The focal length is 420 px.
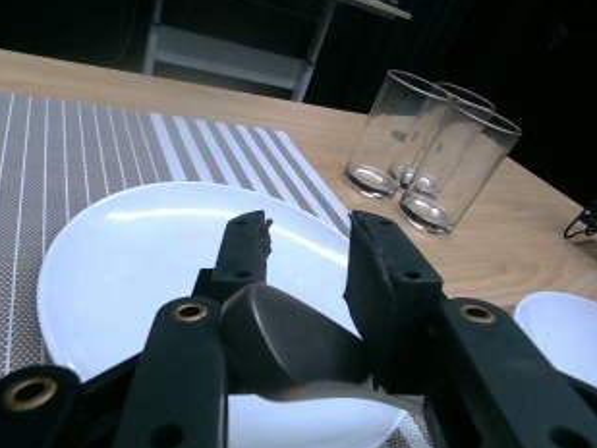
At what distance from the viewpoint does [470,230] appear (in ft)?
1.444

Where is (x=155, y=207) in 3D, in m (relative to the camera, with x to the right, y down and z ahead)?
(-0.093, -0.011, 0.266)

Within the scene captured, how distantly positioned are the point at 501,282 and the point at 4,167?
394mm

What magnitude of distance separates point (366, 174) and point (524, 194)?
314 mm

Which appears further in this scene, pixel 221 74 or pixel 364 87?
pixel 364 87

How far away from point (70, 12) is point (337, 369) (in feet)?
5.730

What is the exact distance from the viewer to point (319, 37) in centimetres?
194.1

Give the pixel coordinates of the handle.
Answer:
(292, 344)

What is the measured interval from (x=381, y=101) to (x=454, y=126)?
6.7cm

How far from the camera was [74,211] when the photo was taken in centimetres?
25.1

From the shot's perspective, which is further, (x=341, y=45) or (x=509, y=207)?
(x=341, y=45)

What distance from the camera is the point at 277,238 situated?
29.5 centimetres

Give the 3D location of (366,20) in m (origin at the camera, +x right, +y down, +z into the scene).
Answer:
(0.348, -1.062, 2.212)

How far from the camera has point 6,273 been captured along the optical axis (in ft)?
0.653

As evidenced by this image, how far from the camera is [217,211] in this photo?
291mm

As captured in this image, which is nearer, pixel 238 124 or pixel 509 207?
pixel 238 124

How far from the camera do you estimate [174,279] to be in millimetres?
232

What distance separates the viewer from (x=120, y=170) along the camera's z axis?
305mm
